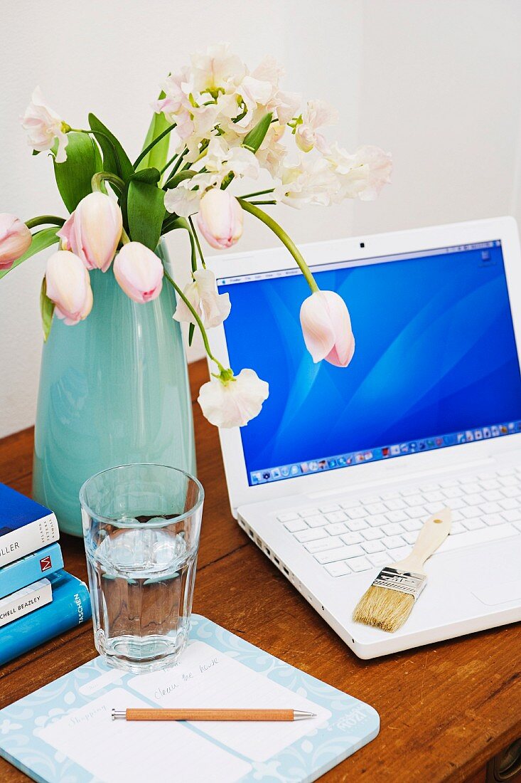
I need the width of the paintbrush at (x=403, y=579). Tell me briefly.
I'd say 0.034 m.
Could you tell me whether the drinking glass at (x=141, y=562) would fit into a gap 0.036 m wide? Answer yes or no.
No.
How far does the drinking glass at (x=141, y=562) extend at its longest? Tell me briefly.
Probably 0.160 m.
Give your best guess for how wide the turquoise vase at (x=110, y=394) is. Tell me briefly.
0.135 m
need width of the wooden pen at (x=210, y=715)
Tell me briefly.
Best guess: 0.007 m.
Let me know the depth of the wooden pen at (x=210, y=715). Tell me briefly.
Roughly 0.944 m from the viewpoint.
What length does the turquoise vase at (x=110, y=394) have? Tell me briefly.
Roughly 0.247 m.
